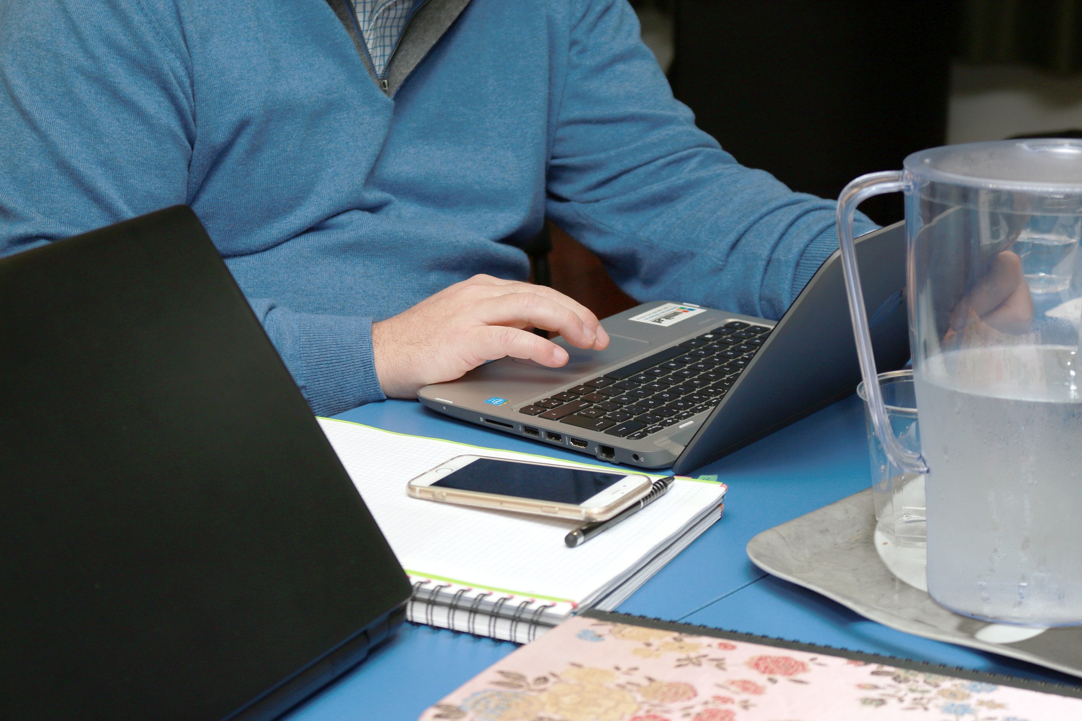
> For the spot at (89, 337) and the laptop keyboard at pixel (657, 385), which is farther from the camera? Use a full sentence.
Looking at the spot at (89, 337) and the laptop keyboard at pixel (657, 385), the one further back is the laptop keyboard at pixel (657, 385).
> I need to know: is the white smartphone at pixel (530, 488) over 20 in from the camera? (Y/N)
Y
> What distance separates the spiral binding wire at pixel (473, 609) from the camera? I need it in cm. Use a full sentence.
From the lens, the spiral binding wire at pixel (473, 609) is about 81.3 cm away.
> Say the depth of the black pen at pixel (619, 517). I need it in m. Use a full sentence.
Along the camera's viewing axis, the black pen at pixel (619, 517) is 0.882 m out.
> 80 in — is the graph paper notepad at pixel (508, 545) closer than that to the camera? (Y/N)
Y
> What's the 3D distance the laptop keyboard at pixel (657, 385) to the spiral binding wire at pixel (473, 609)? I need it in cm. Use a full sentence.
In the real scene, the laptop keyboard at pixel (657, 385) and the spiral binding wire at pixel (473, 609) are separated by 36.2 cm, point to point.
